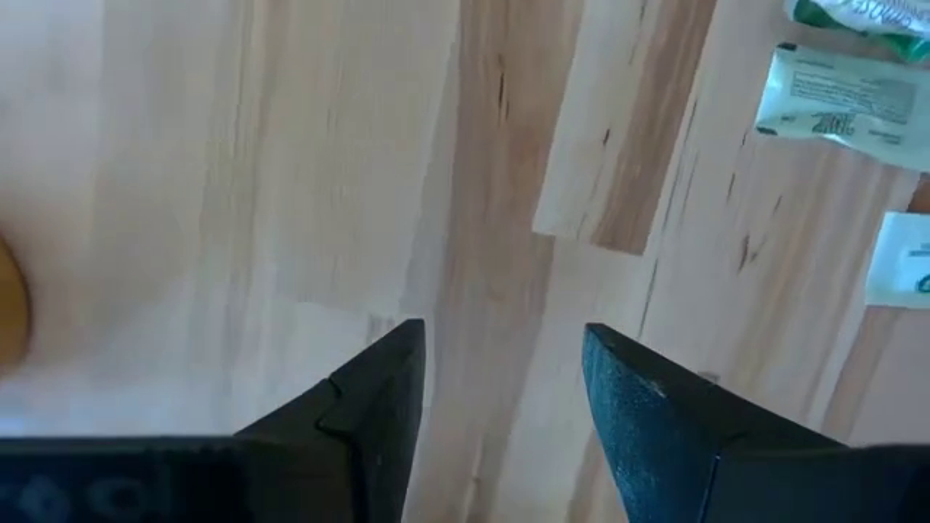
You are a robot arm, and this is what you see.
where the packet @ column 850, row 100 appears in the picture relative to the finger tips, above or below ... above
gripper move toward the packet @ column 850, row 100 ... 12.5 cm to the right; 5.4 cm up; 7.9 cm forward
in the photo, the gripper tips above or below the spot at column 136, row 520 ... above
